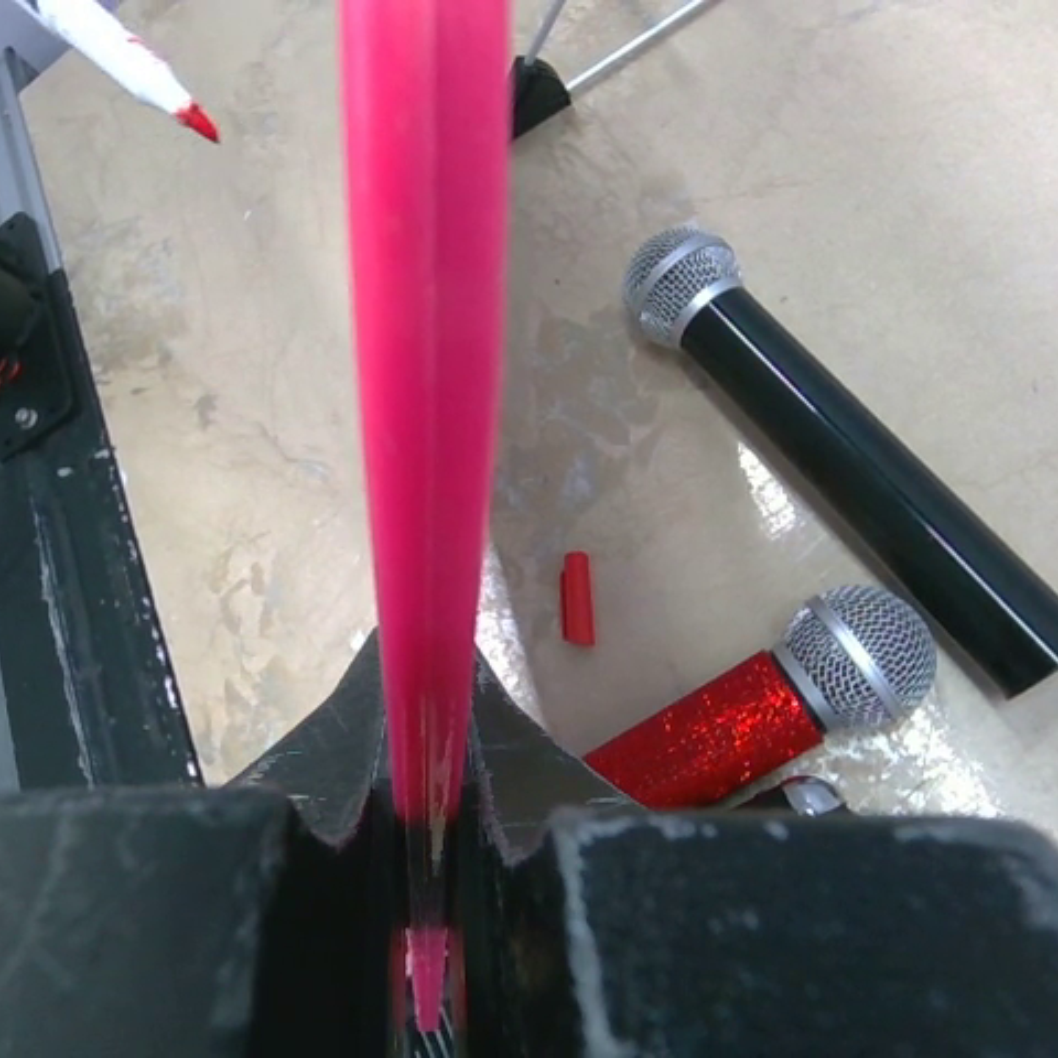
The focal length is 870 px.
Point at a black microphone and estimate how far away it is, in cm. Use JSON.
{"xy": [1003, 616], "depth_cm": 28.9}
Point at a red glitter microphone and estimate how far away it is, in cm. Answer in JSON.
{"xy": [851, 666], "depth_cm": 28.8}
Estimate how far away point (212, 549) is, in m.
0.48
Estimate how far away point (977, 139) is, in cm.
36.9
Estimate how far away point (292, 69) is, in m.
0.57
